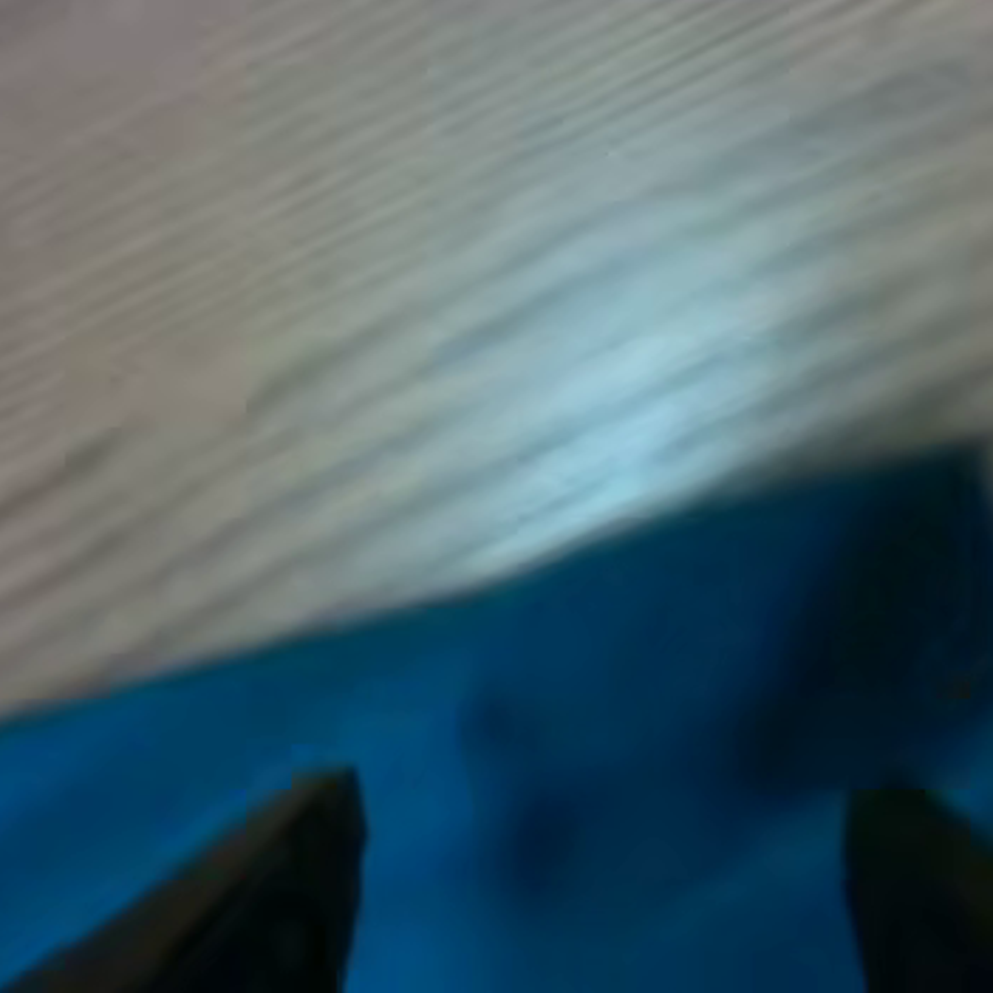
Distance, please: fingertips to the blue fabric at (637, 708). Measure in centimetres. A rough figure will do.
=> 7
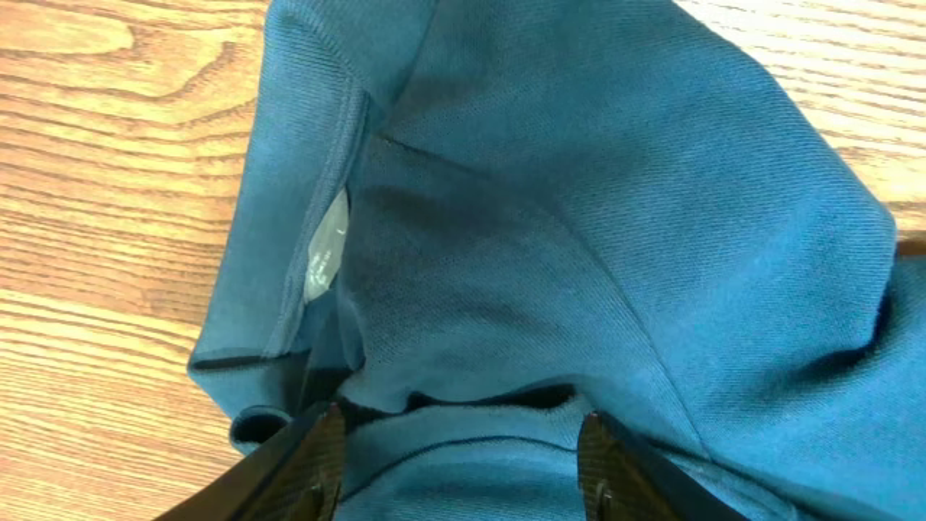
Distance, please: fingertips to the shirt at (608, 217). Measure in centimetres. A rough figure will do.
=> 9
